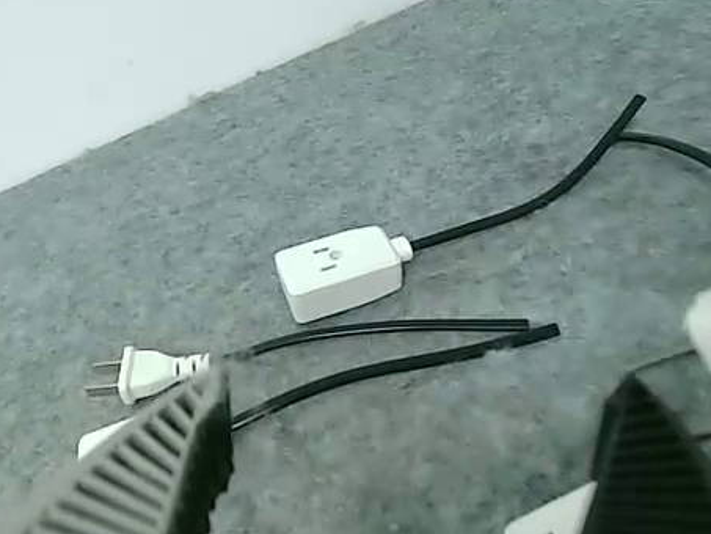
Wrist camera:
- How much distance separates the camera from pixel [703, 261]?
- 27.6 cm
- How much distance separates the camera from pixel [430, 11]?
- 46.4 cm
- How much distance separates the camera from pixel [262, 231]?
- 35.4 cm
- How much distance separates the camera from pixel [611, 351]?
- 25.8 cm
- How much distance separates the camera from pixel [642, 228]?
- 29.4 cm
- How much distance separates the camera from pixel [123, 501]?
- 8.9 cm
